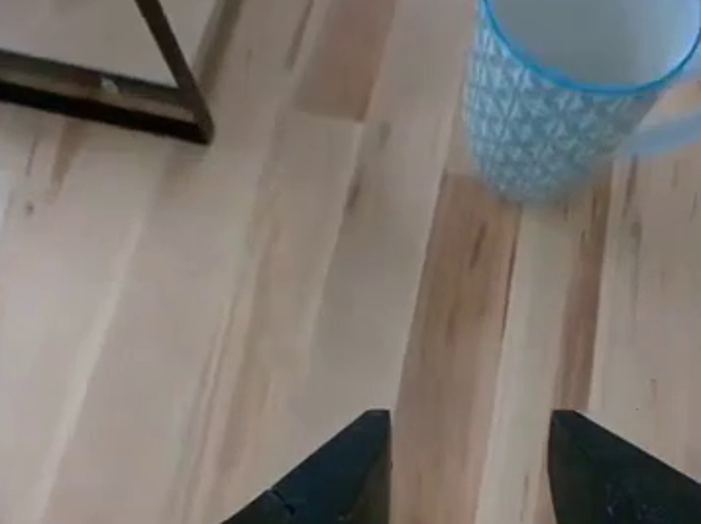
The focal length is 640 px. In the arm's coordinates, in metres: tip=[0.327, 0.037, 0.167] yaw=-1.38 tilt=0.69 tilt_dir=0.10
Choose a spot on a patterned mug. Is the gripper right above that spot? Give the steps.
Patterned mug: pixel (588, 40)
Spot straight below the gripper: (418, 508)
Gap right in the image ≈ 0.067 m
Gap up in the image ≈ 0.184 m
Image right, in the arm's axes = (cos(yaw), sin(yaw)) = (cos(-1.38), sin(-1.38)) = (0.190, -0.982)
Image up, in the arm's axes = (-sin(yaw), cos(yaw)) = (0.982, 0.190)
Move = gap right · image right + gap up · image up = 0.067 · (0.190, -0.982) + 0.184 · (0.982, 0.190) = (0.193, -0.031) m
Target = tip + move = (0.327, 0.037) + (0.193, -0.031) = (0.520, 0.006) m
Length of the move = √(0.193² + (-0.031)²) = 0.195 m
Lined up (within 0.02 m)? 0.195 ≥ 0.02, so no
